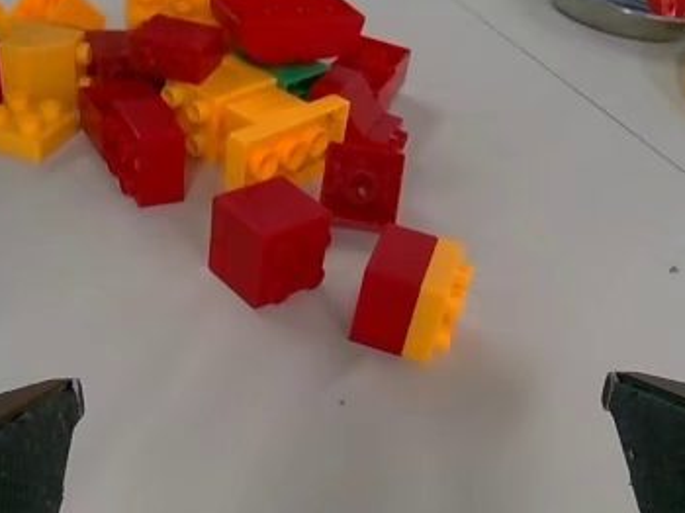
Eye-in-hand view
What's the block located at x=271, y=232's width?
1.6 in or so.
